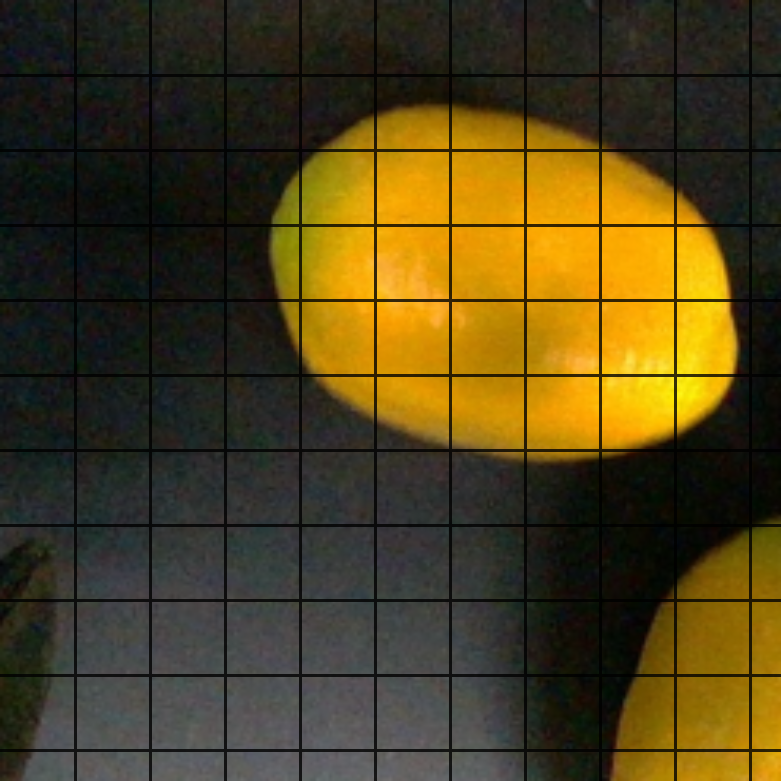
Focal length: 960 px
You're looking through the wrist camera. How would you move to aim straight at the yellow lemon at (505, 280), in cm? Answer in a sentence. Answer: The move is 1.2 cm right and 1.1 cm up.
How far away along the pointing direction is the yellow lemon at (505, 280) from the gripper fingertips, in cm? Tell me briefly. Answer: Close to 5.2 cm.
